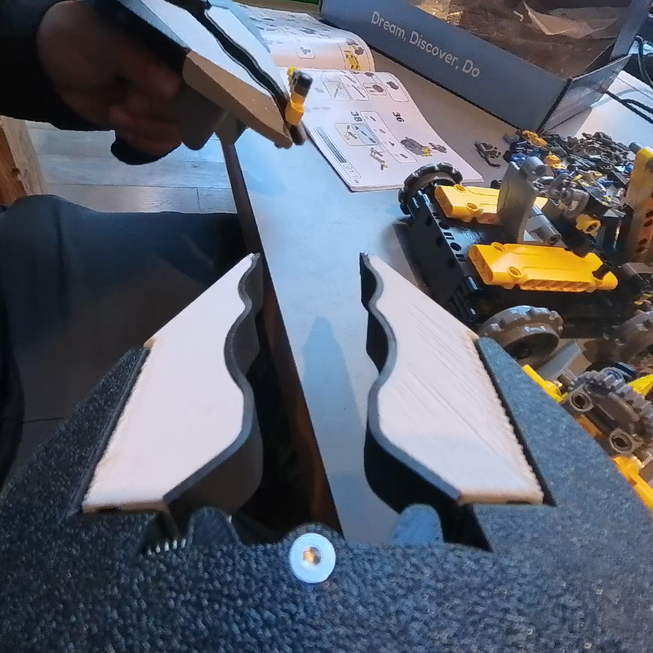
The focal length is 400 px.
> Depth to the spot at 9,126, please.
33.0 inches
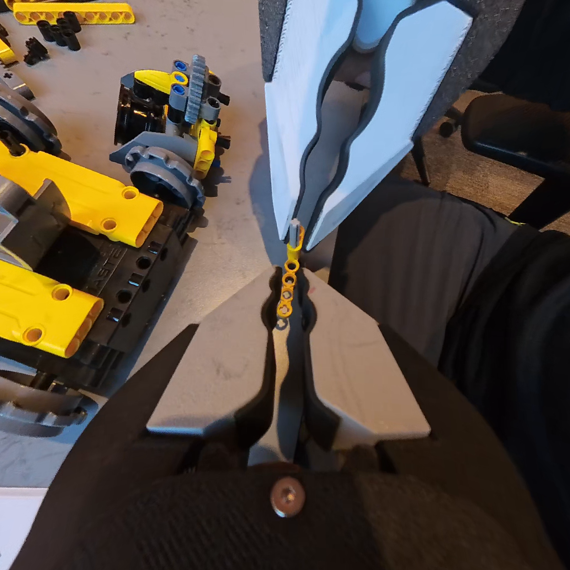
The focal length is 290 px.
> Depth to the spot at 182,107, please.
5.8 inches
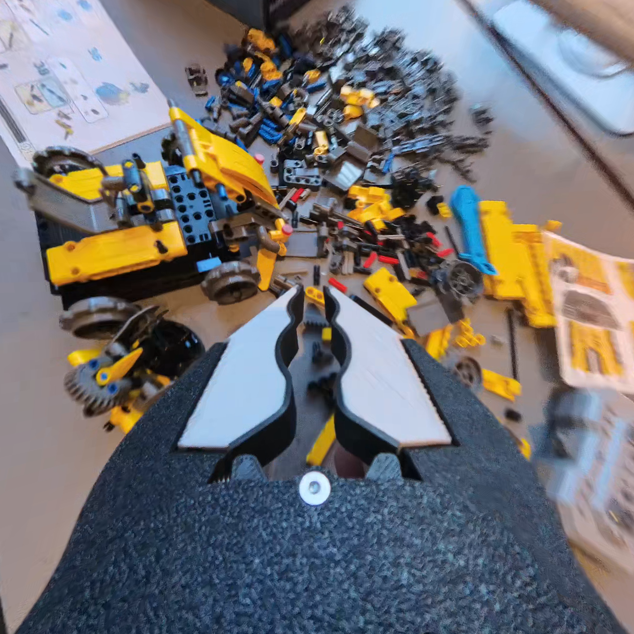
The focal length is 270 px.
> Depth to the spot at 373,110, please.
10.3 inches
